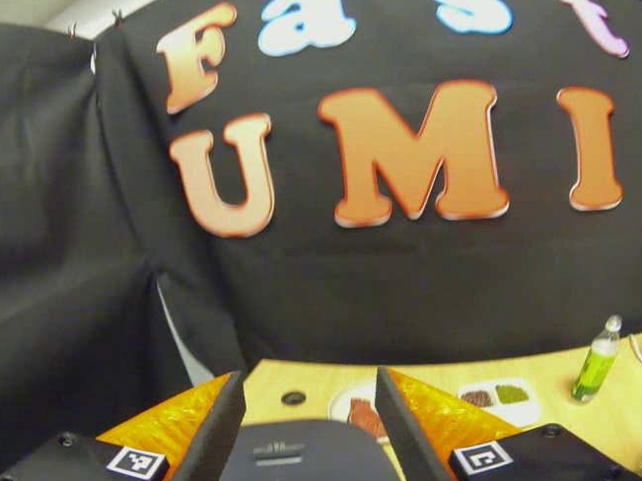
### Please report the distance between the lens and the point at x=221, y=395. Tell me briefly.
It's roughly 11.6 cm from the lens.

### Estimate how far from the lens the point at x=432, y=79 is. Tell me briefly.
I'd say 51.2 cm.

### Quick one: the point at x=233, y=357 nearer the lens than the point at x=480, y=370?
no

